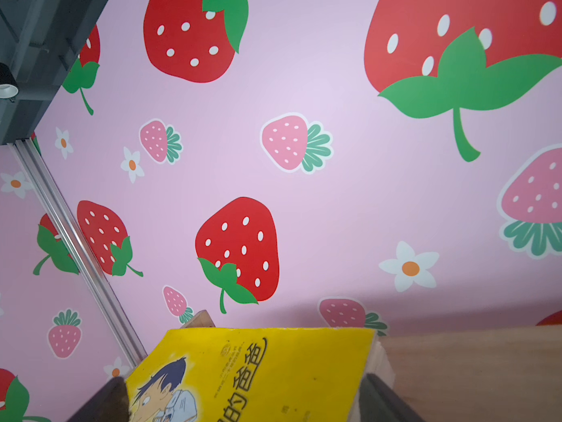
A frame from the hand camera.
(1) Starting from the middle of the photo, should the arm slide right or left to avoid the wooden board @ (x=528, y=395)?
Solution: Left
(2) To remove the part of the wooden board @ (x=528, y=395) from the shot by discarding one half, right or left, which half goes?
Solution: Right
